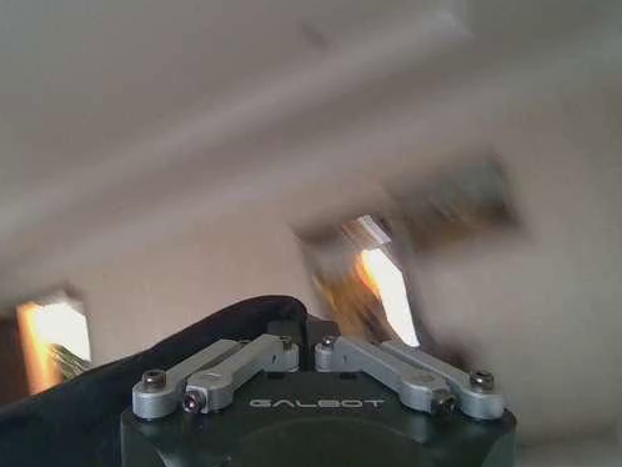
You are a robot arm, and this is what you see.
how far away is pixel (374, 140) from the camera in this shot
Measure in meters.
Around 3.17 metres.
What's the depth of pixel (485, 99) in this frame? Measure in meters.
Around 3.00 metres.
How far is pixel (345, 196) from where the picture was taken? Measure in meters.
Around 3.26 metres.
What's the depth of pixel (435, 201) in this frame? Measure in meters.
Around 3.09 metres.
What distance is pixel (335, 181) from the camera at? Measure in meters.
Around 3.28 metres.
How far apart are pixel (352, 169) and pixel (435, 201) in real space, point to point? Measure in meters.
Around 0.56 metres.
